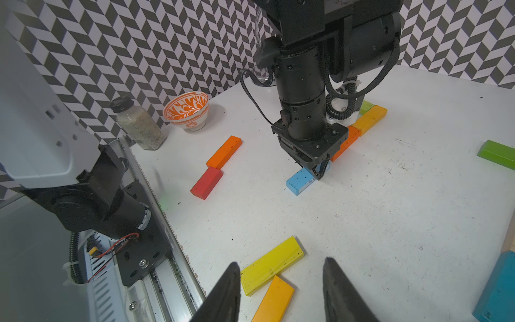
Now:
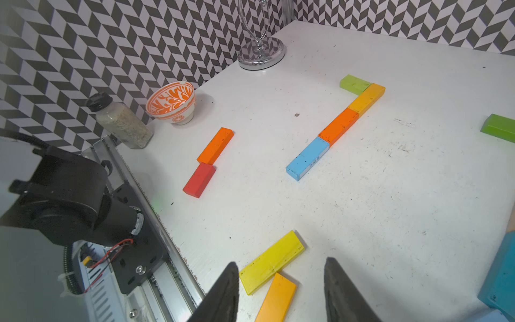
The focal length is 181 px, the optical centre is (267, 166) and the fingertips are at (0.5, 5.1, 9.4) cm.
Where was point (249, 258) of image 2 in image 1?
[249, 260]
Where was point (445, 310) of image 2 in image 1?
out of view
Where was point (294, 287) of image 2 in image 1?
[291, 291]
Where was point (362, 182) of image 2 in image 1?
[362, 195]
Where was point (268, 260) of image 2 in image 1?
[268, 263]
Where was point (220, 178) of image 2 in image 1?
[227, 183]
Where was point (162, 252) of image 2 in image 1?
[165, 248]
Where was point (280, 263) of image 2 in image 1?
[280, 266]
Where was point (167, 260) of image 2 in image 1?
[169, 257]
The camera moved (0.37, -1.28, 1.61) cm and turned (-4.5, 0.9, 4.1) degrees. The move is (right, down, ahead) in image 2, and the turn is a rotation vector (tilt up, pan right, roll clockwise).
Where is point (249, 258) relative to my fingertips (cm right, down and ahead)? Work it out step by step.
In image 1: (249, 260)
Lens distortion: small
Corrected for the turn = (249, 260) rotated by (4.5, -0.9, -4.1) degrees = (253, 244)
Parallax in y = 244 - 258 = -14 px
Pixels from centre = 244 - 166 = 78 px
Depth = (focal length * move down - pixels from centre * move ahead) / parallax = (181 * (-1.28) - 78 * 1.61) / (-14) = (-231.68 - 125.58) / (-14) = -357.26 / (-14) = 25.5 cm
Right of the camera: about -2.6 cm
Down from the camera: about 12.2 cm
From the fingertips = (right, down, depth) - fingertips = (-2.6, 12.2, 25.5) - (0.5, 5.1, 9.4) = (-3.1, 7.1, 16.1) cm
If I closed now, would that point be between the fingertips? no
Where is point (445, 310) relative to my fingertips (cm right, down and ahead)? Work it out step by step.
In image 1: out of view, so can't triangulate
Estimated depth: about 18.9 cm
Right of the camera: about 18.7 cm
Down from the camera: about 14.1 cm
From the fingertips = (right, down, depth) - fingertips = (18.7, 14.1, 18.9) - (0.5, 5.1, 9.4) = (18.2, 9.0, 9.5) cm
If I closed now, would that point be between the fingertips? no
